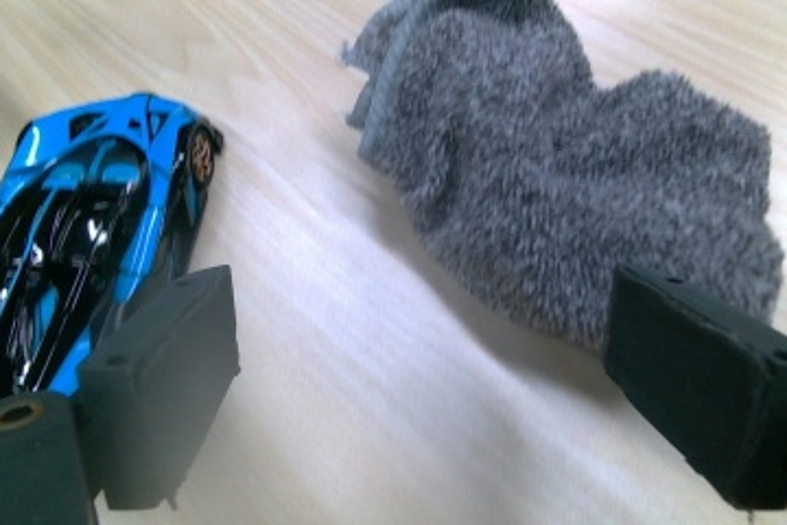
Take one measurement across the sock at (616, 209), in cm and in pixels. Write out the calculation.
Physical span ≈ 15.6 cm
Endpoints: (342, 48), (775, 303)
Span in pixels = √((775 - 342)² + (303 - 48)²) = 503 px
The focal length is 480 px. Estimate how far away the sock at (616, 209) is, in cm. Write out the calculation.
Distance from the camera = focal length × physical span / span in pixels = 480 × 15.6 / 503 = 14.9 cm
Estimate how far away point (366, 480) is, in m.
0.138
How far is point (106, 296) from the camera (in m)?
0.139
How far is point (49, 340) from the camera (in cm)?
13.1
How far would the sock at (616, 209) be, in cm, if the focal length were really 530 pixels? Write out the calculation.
Distance from the camera = focal length × physical span / span in pixels = 530 × 15.6 / 503 = 16.4 cm
